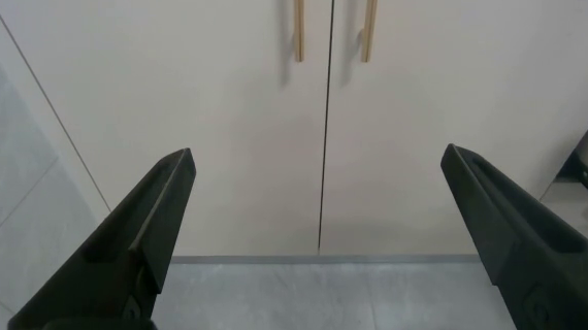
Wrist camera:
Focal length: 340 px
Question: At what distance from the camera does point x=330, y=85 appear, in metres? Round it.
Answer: About 0.45 metres.

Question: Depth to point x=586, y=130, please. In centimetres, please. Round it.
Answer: About 50 centimetres.

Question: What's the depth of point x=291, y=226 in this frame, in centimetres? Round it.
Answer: About 65 centimetres.

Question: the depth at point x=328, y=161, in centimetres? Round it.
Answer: About 54 centimetres.

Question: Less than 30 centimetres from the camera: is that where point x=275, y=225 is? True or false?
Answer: False.

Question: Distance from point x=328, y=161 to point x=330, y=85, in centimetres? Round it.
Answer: About 13 centimetres.

